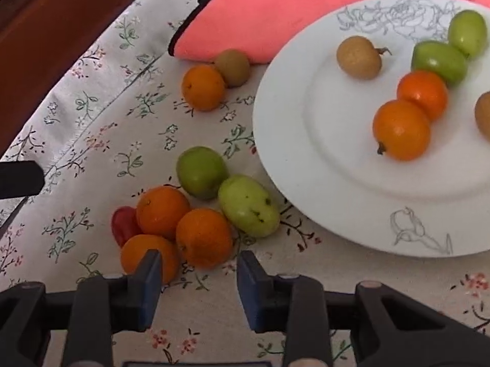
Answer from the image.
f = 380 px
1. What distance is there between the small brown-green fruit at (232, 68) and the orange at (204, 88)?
~2.9 cm
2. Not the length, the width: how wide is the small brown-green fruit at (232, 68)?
~2.5 cm
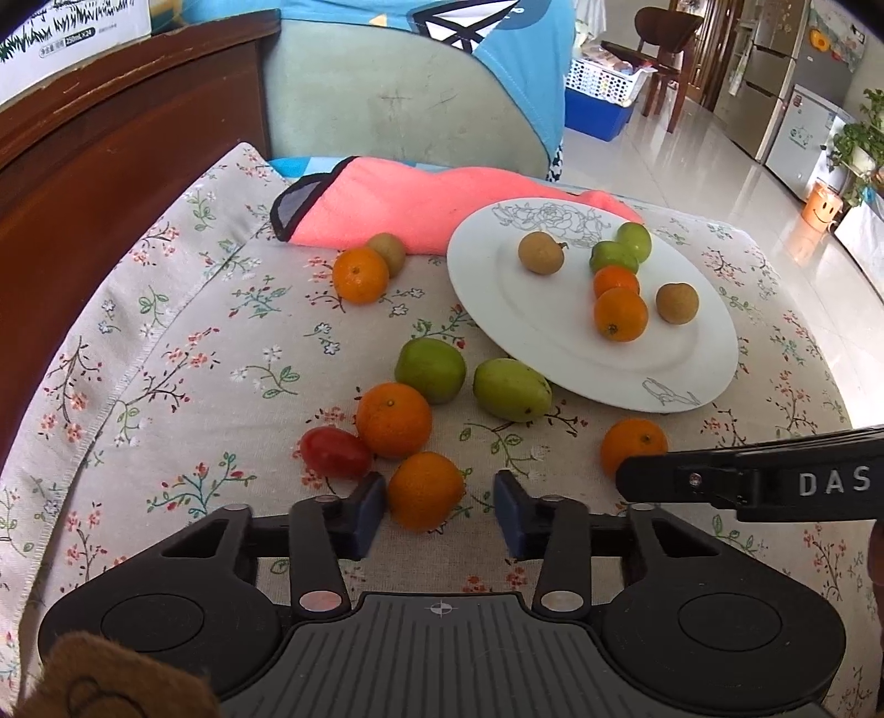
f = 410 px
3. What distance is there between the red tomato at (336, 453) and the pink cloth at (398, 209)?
~18.3 cm
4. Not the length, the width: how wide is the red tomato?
~2.1 cm
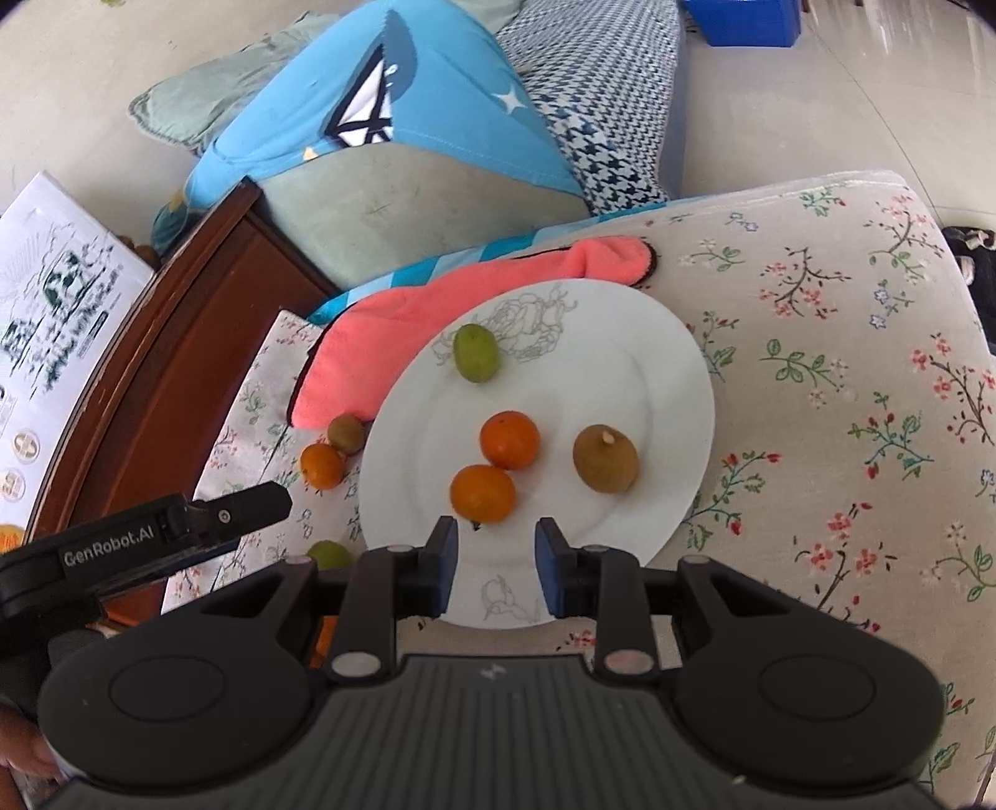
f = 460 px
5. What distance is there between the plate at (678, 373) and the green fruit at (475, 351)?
~11.7 cm
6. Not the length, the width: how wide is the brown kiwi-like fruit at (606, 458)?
~2.9 cm
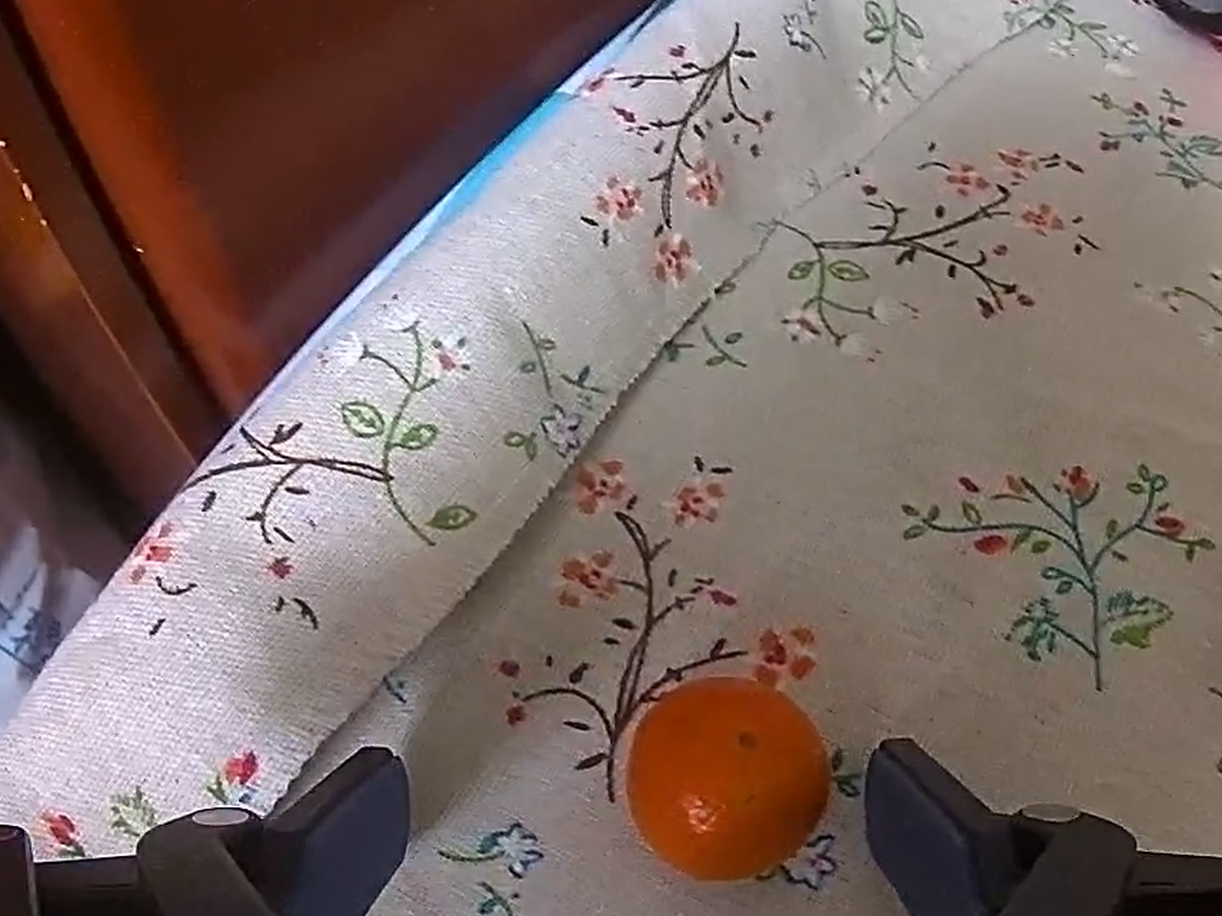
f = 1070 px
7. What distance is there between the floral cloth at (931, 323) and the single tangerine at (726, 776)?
~11.1 cm
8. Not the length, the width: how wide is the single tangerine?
~3.1 cm
